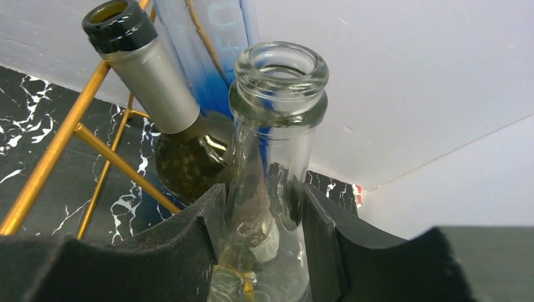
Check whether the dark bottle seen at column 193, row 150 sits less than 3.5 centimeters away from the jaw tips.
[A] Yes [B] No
B
